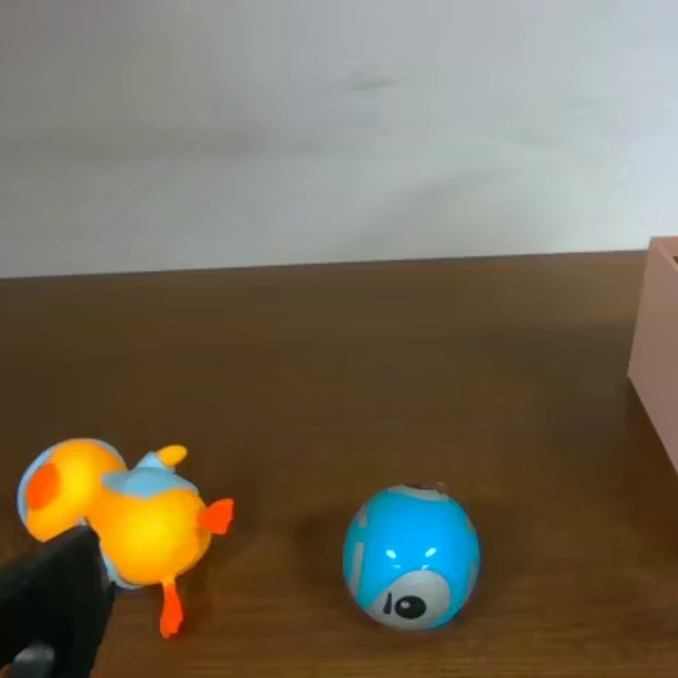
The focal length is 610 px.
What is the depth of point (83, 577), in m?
0.088
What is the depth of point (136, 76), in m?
0.534
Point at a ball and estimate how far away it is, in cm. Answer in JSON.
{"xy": [409, 539], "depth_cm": 24.4}
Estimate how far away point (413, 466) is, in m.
0.360
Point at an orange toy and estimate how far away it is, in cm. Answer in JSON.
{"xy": [142, 507], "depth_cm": 27.3}
